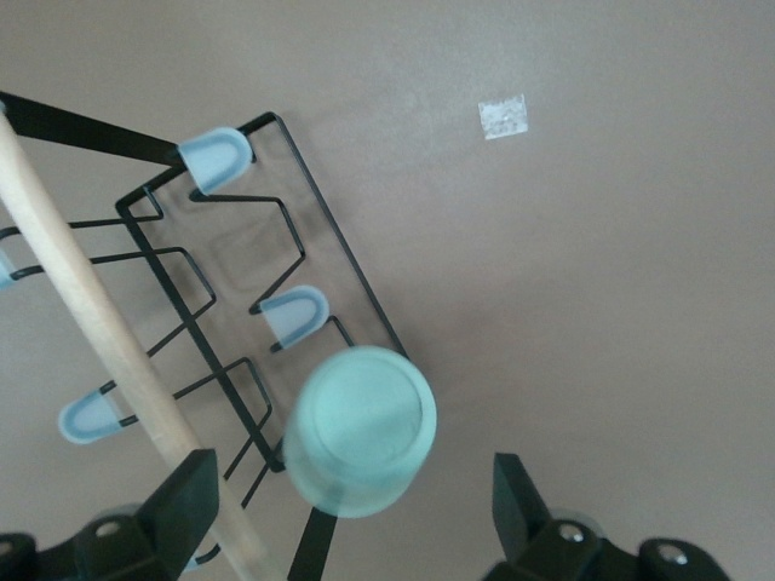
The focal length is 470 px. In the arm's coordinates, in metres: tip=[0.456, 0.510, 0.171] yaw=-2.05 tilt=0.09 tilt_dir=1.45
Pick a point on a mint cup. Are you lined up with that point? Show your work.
Mint cup: pixel (361, 424)
Spot straight below the gripper: (374, 409)
Offset right in the image ≈ -0.006 m
Offset up in the image ≈ -0.006 m
Image right, in the arm's axes = (cos(yaw), sin(yaw)) = (cos(-2.05), sin(-2.05)) = (-0.461, -0.887)
Image up, in the arm's axes = (-sin(yaw), cos(yaw)) = (0.887, -0.461)
Move = offset right × image right + offset up × image up = -0.006 × (-0.461, -0.887) + (-0.006) × (0.887, -0.461) = (-0.003, 0.008) m
Target = tip + move = (0.456, 0.510) + (-0.003, 0.008) = (0.453, 0.518) m
Distance to move = √((-0.003)² + 0.008²) = 0.009 m
Lined up (within 0.02 m)? 0.009 < 0.02, so yes
